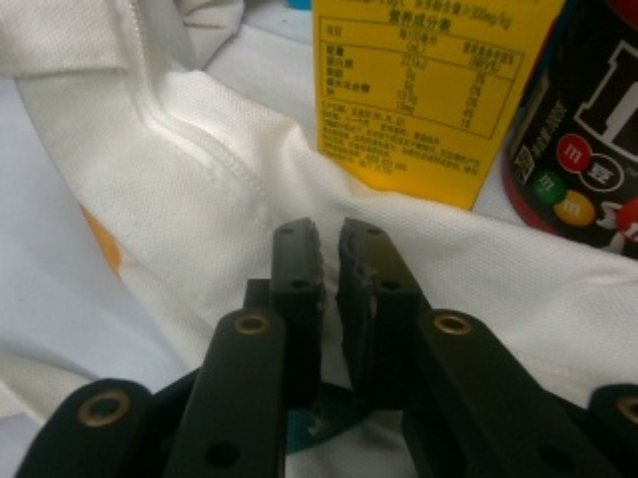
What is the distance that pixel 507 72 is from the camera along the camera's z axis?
0.079m

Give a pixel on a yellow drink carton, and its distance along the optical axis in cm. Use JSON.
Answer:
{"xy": [433, 90], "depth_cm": 8.7}

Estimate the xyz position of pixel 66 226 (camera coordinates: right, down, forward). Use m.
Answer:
(-0.081, -0.004, 0.132)

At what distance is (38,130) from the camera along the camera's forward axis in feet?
0.320

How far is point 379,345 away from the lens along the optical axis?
70 mm

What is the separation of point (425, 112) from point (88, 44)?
0.080 metres

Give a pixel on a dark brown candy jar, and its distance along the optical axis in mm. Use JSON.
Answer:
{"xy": [627, 140], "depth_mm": 93}

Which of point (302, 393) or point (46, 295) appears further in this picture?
point (46, 295)

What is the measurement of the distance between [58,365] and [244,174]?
0.230 feet

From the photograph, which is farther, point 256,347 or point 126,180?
point 126,180

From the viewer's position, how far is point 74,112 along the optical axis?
0.330 ft

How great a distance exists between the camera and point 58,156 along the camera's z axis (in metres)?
0.099

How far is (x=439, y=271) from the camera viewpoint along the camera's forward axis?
0.346ft

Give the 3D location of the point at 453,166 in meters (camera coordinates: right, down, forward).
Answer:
(0.029, -0.016, 0.098)

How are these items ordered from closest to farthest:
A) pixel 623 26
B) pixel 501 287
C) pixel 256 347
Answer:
1. pixel 256 347
2. pixel 623 26
3. pixel 501 287

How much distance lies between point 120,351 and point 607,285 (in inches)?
4.56

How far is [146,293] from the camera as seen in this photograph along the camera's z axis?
0.110 metres

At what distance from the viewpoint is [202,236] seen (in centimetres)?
10.1

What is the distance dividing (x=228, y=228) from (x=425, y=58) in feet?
0.181
